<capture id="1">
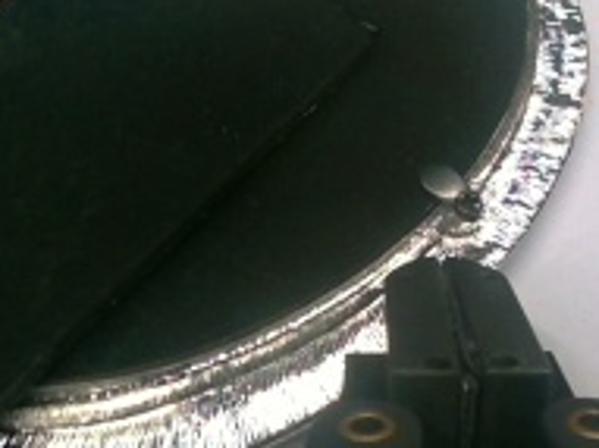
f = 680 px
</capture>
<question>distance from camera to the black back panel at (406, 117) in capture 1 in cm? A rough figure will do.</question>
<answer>Roughly 12 cm.</answer>
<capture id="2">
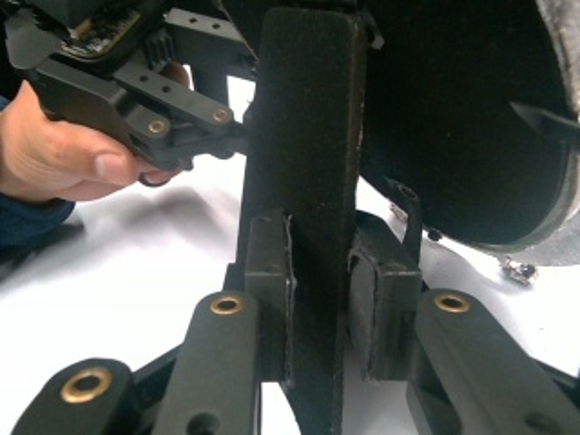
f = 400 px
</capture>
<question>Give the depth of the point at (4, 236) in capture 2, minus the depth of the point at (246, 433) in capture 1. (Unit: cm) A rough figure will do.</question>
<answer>15 cm.</answer>
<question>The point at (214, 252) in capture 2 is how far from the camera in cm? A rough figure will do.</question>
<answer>Roughly 22 cm.</answer>
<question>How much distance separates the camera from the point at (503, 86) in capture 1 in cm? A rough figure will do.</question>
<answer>Roughly 12 cm.</answer>
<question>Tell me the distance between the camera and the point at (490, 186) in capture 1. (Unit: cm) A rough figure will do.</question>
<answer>Roughly 10 cm.</answer>
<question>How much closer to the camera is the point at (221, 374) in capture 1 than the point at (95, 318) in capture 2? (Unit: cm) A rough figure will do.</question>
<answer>12 cm.</answer>
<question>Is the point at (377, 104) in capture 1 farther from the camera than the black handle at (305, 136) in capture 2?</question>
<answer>Yes.</answer>
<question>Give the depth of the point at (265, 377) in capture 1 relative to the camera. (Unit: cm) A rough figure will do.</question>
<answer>Roughly 9 cm.</answer>
